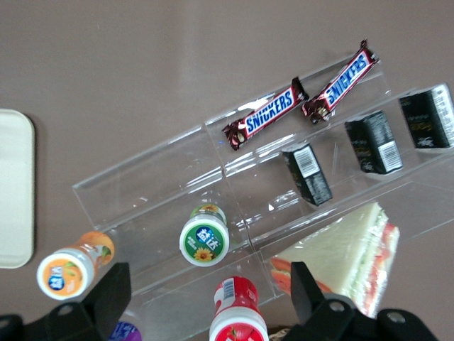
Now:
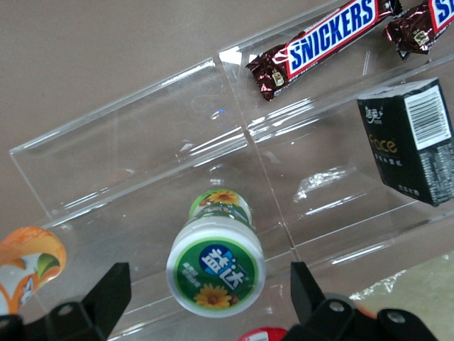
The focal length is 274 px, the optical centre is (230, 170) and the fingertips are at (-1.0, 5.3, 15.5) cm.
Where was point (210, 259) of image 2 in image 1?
[201, 234]
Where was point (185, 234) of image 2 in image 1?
[188, 223]
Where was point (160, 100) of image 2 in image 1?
[169, 151]
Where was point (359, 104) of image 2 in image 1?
[281, 154]
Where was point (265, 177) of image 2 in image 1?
[235, 198]
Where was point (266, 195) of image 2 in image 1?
[234, 207]
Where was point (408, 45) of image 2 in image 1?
[316, 116]
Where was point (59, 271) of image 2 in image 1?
[111, 258]
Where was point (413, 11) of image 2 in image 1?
[315, 98]
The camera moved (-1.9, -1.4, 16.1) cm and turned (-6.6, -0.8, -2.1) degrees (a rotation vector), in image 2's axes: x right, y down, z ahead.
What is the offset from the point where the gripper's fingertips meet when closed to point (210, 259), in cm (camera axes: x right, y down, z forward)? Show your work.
In image 1: (201, 234)
Lens distortion: small
Corrected for the turn = (201, 234) rotated by (6.6, 0.8, 2.1) degrees = (204, 200)
Shift in y = 200 - 259 = -59 px
Pixels from centre = 200 - 170 = 30 px
Depth = (focal length * move down - pixels from centre * move ahead) / shift = (274 * (-1.4) - 30 * 16.1) / (-59) = (-383.6 - 483) / (-59) = -866.6 / (-59) = 14.7 cm
Right of the camera = (x - centre x) * depth / focal length = (210 - 230) * 14.7 / 274 = -1.1 cm
Down from the camera = (y - centre y) * depth / focal length = (259 - 170) * 14.7 / 274 = 4.8 cm
Offset = (right, down, depth) - fingertips = (-1.1, 4.8, 14.7) - (-1.0, 5.3, 15.5) = (-0.1, -0.5, -0.8) cm
Would the fingertips close on that exact spot? yes
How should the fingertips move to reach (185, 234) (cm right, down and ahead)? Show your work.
In image 1: (188, 223)
Lens distortion: small
Corrected for the turn = (188, 223) rotated by (6.6, 0.8, 2.1) degrees = (191, 189)
Shift in y = 189 - 234 = -45 px
Pixels from centre = 189 - 170 = 19 px
Depth = (focal length * move down - pixels from centre * move ahead) / shift = (274 * (-1.4) - 19 * 16.1) / (-45) = (-383.6 - 305.9) / (-45) = -689.5 / (-45) = 15.3 cm
Right of the camera = (x - centre x) * depth / focal length = (185 - 230) * 15.3 / 274 = -2.5 cm
Down from the camera = (y - centre y) * depth / focal length = (234 - 170) * 15.3 / 274 = 3.6 cm
Offset = (right, down, depth) - fingertips = (-2.5, 3.6, 15.3) - (-1.0, 5.3, 15.5) = (-1.5, -1.7, -0.2) cm
Would the fingertips close on that exact spot? maybe
